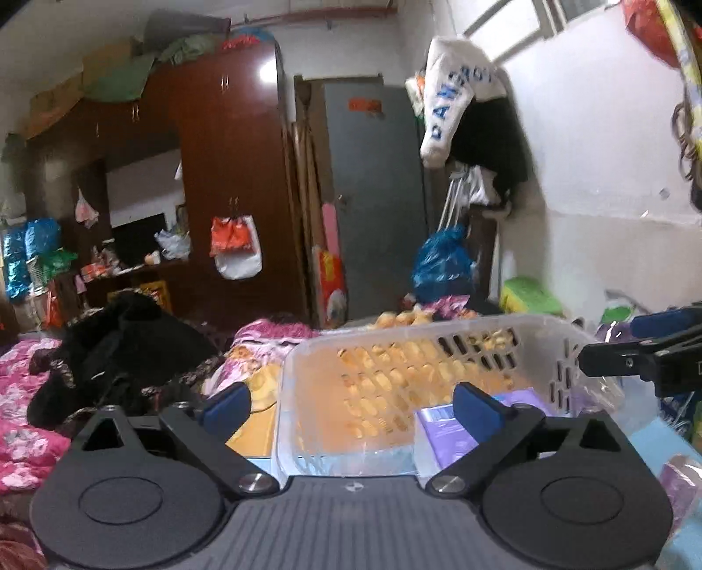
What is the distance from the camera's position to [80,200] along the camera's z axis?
2012mm

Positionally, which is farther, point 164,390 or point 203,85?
point 203,85

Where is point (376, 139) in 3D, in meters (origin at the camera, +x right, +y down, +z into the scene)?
(0.203, -1.389, 2.367)

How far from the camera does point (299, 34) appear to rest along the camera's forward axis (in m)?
2.157

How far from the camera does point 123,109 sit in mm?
1755

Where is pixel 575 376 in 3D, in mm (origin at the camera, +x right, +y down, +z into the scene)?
(217, 62, 258)

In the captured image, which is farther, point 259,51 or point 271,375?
point 259,51

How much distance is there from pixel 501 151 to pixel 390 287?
173.3 cm

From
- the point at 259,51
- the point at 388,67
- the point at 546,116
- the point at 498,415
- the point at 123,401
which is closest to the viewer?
the point at 498,415

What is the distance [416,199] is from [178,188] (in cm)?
208.5

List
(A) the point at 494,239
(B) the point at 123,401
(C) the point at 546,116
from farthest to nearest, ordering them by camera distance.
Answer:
(A) the point at 494,239
(C) the point at 546,116
(B) the point at 123,401

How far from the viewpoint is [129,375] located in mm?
771

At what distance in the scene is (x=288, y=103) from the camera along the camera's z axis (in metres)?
2.366

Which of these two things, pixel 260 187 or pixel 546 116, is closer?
pixel 546 116

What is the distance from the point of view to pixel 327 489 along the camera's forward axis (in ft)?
0.200

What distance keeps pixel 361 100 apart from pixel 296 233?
1238 mm

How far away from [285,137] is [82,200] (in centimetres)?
191.4

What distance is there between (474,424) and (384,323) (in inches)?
43.38

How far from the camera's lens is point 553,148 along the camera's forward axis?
3.055 feet

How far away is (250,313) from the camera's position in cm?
239.1

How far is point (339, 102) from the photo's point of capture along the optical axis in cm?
222.8

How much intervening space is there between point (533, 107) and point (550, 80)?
166mm

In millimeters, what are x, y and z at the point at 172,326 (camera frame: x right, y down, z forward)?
(-720, 58, 1177)
